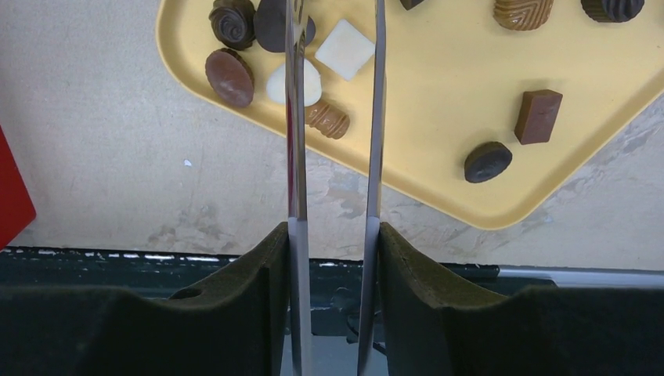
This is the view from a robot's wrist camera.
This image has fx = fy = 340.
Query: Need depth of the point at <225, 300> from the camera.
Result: About 6.4 centimeters from the camera.
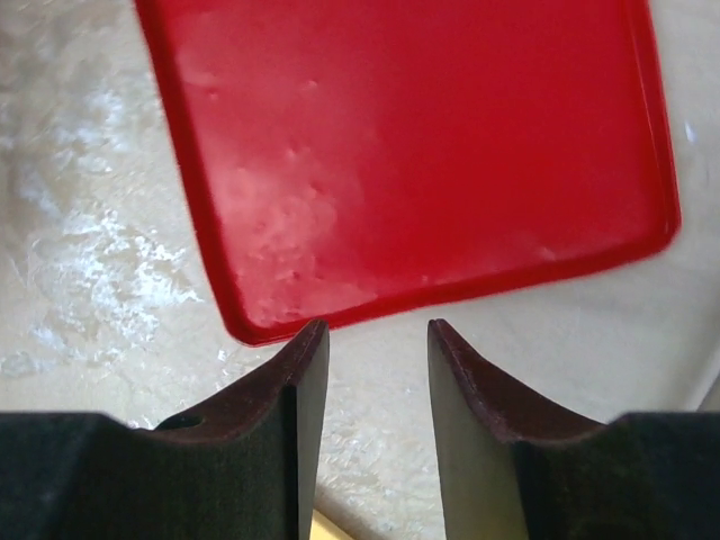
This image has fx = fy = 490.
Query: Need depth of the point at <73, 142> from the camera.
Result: About 23.5 centimeters from the camera.
